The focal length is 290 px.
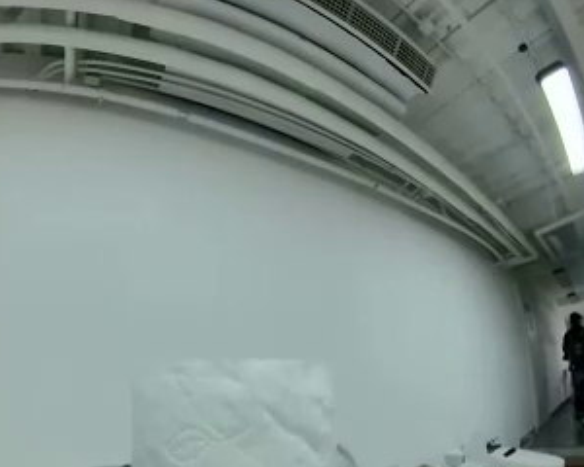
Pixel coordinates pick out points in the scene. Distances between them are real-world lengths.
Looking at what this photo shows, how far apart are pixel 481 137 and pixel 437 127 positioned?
1.383ft

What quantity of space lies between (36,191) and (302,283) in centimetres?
130.3

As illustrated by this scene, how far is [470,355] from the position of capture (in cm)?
229.0

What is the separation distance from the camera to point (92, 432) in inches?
26.52

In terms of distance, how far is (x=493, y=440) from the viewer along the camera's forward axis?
2009mm

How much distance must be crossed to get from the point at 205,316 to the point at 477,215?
8.547 feet

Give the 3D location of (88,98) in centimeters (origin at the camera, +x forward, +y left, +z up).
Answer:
(132.4, 99.5, 77.4)

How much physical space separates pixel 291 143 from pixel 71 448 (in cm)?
196.1

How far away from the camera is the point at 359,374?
4.758 feet

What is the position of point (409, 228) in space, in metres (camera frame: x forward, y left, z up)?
(2.445, -0.958, 0.066)

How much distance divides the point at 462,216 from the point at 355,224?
141.5cm

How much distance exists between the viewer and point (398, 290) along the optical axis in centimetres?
197.6

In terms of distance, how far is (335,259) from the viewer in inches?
68.11

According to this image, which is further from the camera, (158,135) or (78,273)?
(158,135)

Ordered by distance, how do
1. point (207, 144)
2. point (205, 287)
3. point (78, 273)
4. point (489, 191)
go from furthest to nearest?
point (489, 191)
point (207, 144)
point (205, 287)
point (78, 273)

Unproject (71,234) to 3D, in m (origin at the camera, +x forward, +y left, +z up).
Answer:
(0.973, 0.852, 0.046)

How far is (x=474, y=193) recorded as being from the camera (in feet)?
7.666

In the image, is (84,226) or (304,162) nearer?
(84,226)

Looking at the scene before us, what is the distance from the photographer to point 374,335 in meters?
1.646

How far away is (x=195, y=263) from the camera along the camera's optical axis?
1.217 meters

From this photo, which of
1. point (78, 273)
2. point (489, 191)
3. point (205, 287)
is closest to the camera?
point (78, 273)

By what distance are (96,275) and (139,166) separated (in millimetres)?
583

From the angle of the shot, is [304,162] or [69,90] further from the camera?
[304,162]
